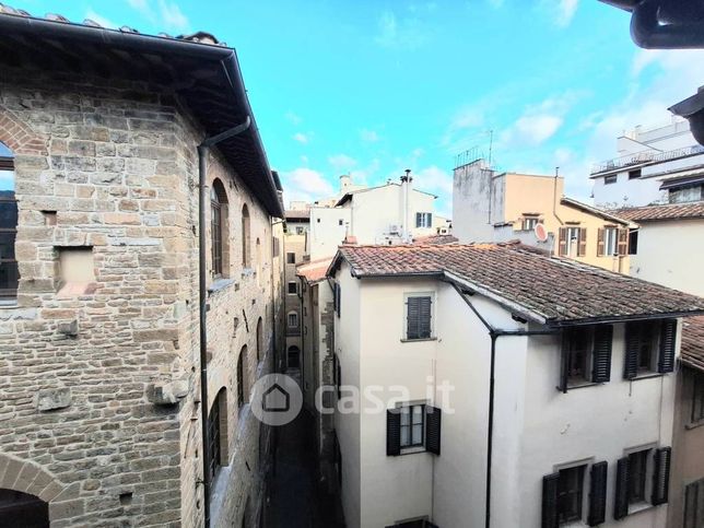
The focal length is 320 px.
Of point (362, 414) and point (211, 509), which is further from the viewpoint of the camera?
point (362, 414)

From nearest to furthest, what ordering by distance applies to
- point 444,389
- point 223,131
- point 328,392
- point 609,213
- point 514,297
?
point 223,131 → point 514,297 → point 444,389 → point 328,392 → point 609,213

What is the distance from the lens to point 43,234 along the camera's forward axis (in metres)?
3.23

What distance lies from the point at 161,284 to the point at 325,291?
360 inches

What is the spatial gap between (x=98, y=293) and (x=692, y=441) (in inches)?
460

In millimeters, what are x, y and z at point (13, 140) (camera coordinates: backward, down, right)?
(-3111, -1213, -3323)

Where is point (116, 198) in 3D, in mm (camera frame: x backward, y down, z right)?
(-3361, -696, -2499)

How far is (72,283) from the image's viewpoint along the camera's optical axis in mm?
3350

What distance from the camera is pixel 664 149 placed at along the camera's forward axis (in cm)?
2780

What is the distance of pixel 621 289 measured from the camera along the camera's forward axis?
639 centimetres

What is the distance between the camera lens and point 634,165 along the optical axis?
24.5 m

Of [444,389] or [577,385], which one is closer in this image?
[577,385]

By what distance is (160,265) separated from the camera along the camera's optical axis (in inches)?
137

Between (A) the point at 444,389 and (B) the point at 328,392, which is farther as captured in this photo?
(B) the point at 328,392

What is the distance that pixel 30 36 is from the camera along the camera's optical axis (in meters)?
2.72

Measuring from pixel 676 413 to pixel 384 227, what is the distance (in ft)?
54.5

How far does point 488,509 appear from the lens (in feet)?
20.0

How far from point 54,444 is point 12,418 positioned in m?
0.47

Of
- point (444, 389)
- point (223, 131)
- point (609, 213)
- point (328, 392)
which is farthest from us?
point (609, 213)

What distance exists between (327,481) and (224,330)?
371 inches

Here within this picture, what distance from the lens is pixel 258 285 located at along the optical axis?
1013 cm

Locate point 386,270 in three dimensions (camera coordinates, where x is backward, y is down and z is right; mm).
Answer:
(-7195, 149, 782)

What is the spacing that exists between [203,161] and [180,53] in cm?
155
